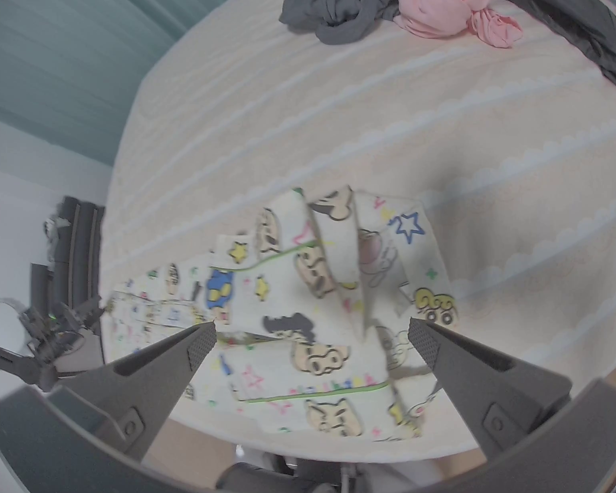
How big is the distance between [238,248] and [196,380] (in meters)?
0.193

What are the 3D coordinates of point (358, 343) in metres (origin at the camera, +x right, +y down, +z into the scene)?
(0.039, 0.075, 0.150)

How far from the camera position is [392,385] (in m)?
0.132

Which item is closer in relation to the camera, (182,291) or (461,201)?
(461,201)

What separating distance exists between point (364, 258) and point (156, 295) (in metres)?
0.346

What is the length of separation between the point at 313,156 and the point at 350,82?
0.108 meters

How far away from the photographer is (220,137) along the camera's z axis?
0.925 feet

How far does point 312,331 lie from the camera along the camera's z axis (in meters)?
0.156

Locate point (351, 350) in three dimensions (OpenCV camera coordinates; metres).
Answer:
(0.033, 0.081, 0.150)

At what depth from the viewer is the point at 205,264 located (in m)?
0.257

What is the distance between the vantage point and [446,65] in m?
0.148

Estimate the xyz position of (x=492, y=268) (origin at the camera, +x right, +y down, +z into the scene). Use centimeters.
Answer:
(14.6, 2.1, 13.0)

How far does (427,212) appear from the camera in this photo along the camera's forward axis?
0.156m

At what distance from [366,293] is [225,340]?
0.161 meters

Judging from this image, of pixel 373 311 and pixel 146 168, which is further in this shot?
pixel 146 168

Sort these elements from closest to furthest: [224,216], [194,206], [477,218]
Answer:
[477,218] < [224,216] < [194,206]

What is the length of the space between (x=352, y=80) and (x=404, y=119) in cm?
8.9

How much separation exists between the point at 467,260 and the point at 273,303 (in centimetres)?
16.3

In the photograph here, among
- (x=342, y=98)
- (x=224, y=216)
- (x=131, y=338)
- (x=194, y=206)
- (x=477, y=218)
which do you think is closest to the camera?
(x=477, y=218)

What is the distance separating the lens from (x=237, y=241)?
22.3cm

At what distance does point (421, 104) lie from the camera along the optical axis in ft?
0.526

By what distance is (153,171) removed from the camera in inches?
14.89
